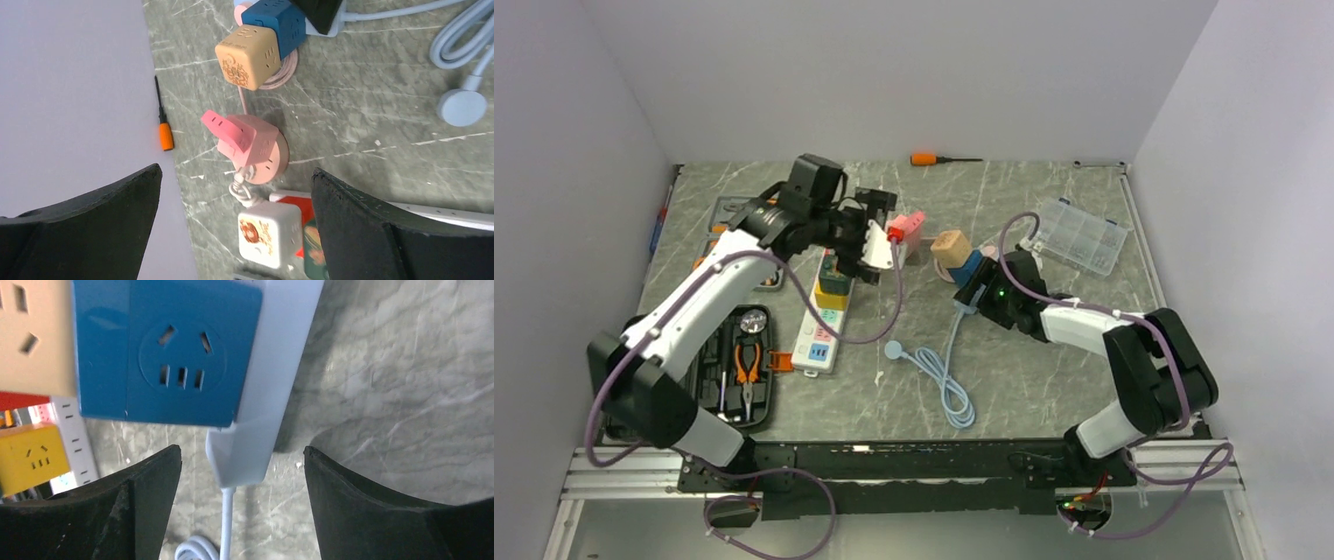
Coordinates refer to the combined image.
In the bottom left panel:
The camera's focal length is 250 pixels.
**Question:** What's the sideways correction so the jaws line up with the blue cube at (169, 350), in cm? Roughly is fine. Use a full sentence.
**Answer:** The side-to-side move that centers the gripper on the blue cube at (169, 350) is 2 cm left.

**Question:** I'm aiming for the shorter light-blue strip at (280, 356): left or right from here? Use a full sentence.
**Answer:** Relative to my fingers, the shorter light-blue strip at (280, 356) is on my right.

